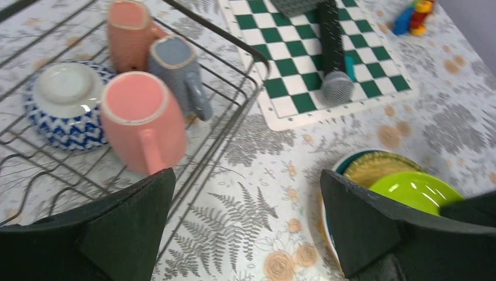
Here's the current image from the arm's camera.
### Which way is the pink ceramic mug at x=141, y=115, left or right of the gripper jaws? Reply in plain English.
left

### How far to the left or right of where the gripper is pointing is the dish rack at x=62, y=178? Roughly is fine. Reply in plain English.
It comes to 22 centimeters left.

### Approach-axis distance from fingertips to the blue-and-white patterned bowl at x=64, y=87, please. Roughly is fine. Reply in plain English.
Roughly 13 centimeters ahead of the tips.

### tool tip to the grey-blue ceramic mug at x=172, y=64, distance please
Roughly is fine. Reply in plain English.
Looks like 17 centimeters.

